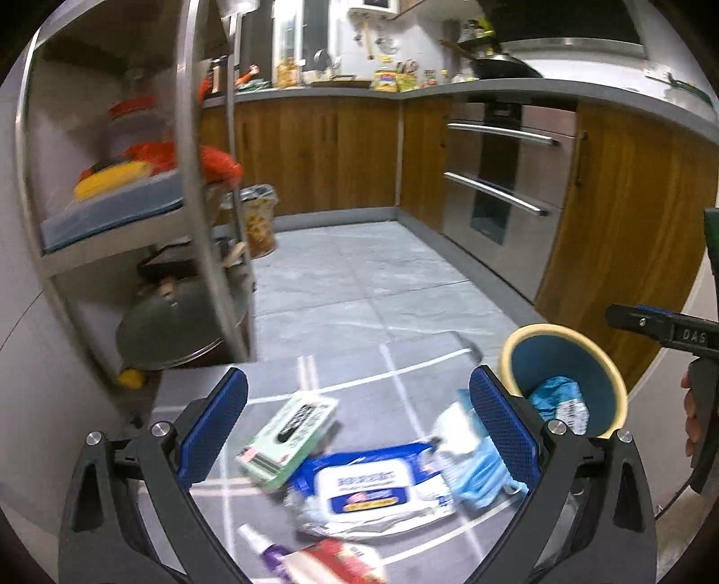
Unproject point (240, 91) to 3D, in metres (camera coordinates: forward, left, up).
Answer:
(1.420, 0.810, 1.419)

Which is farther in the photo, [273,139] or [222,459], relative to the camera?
[273,139]

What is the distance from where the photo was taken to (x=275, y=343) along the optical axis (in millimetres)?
780

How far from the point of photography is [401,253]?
4.235 ft

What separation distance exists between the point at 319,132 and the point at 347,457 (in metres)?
1.43

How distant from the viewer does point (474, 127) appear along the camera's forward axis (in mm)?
772

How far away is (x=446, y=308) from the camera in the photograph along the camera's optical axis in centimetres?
92.6

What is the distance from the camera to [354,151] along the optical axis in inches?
53.82

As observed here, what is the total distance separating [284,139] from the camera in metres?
1.22

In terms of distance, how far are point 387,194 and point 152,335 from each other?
144.3 centimetres

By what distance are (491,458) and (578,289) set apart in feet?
1.98

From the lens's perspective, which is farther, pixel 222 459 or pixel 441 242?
pixel 441 242

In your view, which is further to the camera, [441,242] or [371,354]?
[441,242]

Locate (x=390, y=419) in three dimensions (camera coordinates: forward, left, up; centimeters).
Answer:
(33.2, -4.4, -16.2)

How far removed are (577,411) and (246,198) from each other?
128.9 centimetres

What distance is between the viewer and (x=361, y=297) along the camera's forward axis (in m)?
0.98

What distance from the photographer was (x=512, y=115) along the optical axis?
2.085 ft
